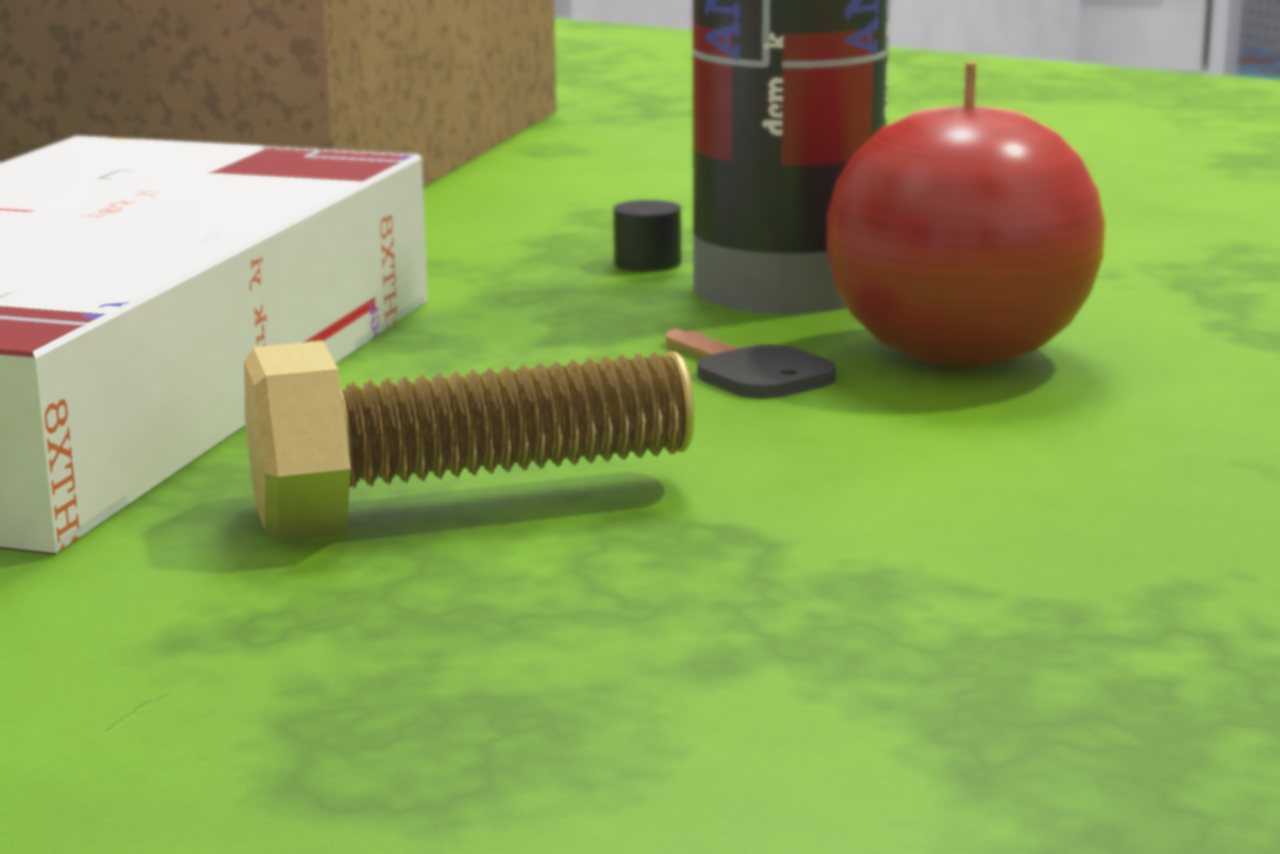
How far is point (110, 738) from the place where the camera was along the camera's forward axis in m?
0.32

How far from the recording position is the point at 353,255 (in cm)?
49.2

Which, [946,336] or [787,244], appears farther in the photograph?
[787,244]

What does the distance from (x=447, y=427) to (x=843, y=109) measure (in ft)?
0.54

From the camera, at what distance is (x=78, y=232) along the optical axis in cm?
45.3

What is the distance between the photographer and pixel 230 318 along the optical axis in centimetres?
43.7

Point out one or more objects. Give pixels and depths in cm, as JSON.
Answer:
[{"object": "key", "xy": [754, 366], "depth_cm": 47.4}, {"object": "box", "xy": [175, 304], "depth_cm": 41.5}]

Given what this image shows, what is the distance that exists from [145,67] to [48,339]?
0.24 metres

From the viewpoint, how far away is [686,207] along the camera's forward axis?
0.64m

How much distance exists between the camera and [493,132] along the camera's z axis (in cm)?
71.7

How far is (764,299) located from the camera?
0.53m

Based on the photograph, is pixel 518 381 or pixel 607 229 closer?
pixel 518 381

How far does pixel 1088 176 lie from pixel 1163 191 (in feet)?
0.62

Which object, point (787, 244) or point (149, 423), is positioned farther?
point (787, 244)

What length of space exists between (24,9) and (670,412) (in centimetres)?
29.4

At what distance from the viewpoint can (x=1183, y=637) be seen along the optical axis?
344mm

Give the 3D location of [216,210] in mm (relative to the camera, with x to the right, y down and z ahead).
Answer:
(-92, -47, 471)

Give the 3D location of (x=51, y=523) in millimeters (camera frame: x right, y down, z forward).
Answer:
(-103, 17, 379)
